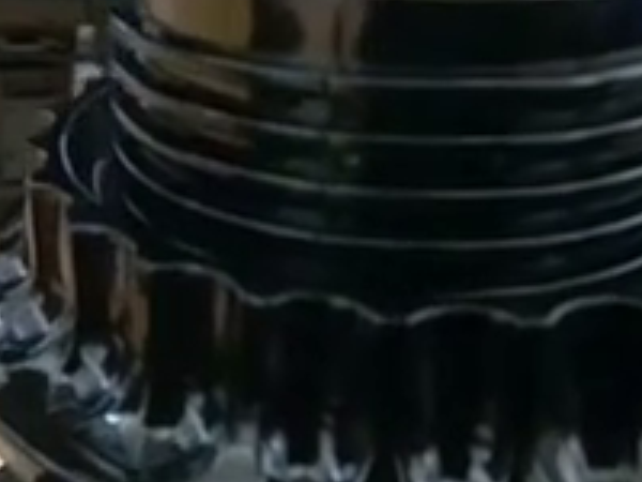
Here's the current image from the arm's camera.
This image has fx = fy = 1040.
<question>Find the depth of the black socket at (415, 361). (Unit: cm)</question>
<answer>6.1 cm</answer>
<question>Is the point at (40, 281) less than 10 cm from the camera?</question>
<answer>yes</answer>
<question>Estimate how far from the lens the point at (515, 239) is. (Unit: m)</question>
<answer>0.065 m</answer>
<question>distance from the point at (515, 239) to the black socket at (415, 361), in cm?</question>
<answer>1.0 cm</answer>
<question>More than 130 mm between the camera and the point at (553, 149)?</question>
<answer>no</answer>
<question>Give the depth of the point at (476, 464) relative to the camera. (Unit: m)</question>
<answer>0.062 m</answer>
